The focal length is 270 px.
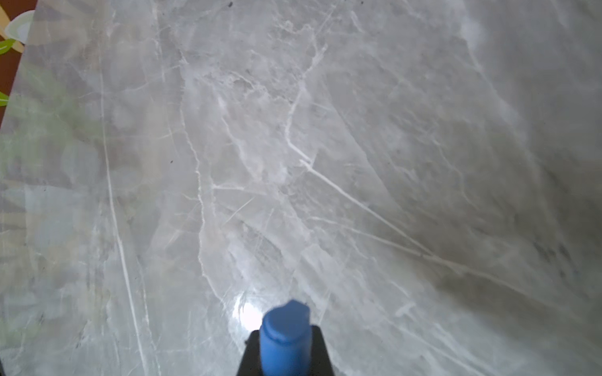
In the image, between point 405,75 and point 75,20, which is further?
point 75,20

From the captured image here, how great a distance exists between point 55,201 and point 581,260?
1.422 feet

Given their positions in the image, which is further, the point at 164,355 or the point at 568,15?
the point at 164,355

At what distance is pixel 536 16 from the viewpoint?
129 mm

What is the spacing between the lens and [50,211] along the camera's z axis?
0.289 metres

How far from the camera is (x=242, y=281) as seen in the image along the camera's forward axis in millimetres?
175

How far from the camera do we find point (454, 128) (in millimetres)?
137

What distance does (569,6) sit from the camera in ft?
0.410

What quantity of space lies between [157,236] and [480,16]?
24.5 cm

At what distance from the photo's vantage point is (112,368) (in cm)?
22.1

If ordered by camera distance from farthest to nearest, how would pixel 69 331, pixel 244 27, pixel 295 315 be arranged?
pixel 69 331
pixel 244 27
pixel 295 315

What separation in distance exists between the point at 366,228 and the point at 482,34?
0.101 m

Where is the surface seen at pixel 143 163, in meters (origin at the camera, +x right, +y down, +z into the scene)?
(-0.142, -0.020, 0.228)

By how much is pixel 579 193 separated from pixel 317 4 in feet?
0.519

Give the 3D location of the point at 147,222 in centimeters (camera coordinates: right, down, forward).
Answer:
(-13.3, 2.8, 21.9)

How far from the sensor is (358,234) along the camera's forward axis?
149mm

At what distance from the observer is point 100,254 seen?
24.2cm

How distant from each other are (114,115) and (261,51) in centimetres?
17.4

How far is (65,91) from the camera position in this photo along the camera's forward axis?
0.979 feet

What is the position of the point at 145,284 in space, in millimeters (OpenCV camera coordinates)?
(-131, 76, 213)

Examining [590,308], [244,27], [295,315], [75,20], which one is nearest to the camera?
[295,315]

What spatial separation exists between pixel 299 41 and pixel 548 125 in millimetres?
132
